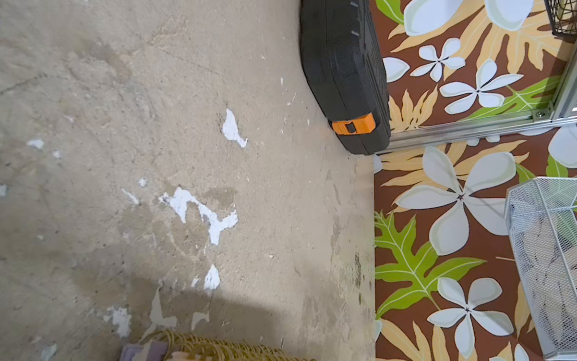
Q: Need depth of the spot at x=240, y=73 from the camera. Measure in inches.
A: The camera is 9.8 inches from the spot at x=240, y=73.
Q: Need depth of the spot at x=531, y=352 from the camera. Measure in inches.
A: The camera is 21.8 inches from the spot at x=531, y=352.
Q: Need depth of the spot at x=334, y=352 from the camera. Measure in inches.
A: The camera is 15.1 inches from the spot at x=334, y=352.
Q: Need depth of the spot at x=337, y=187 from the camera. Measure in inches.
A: The camera is 18.2 inches from the spot at x=337, y=187.
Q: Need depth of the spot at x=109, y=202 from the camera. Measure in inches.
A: The camera is 5.4 inches from the spot at x=109, y=202.
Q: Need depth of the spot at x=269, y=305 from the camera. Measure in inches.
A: The camera is 9.8 inches from the spot at x=269, y=305.
